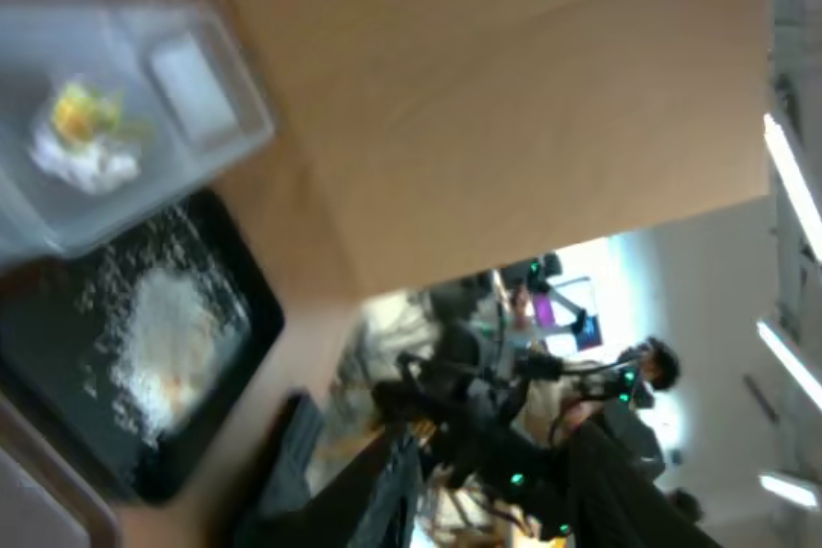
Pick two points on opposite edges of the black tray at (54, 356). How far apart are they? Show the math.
True span ~ 19.1 cm
Edge pixels: (89, 255), (201, 458)
Span in pixels = sqrt((201 - 89)**2 + (458 - 255)**2) = 232 px
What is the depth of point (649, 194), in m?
0.887
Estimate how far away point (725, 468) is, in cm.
422.6
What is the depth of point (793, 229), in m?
3.234
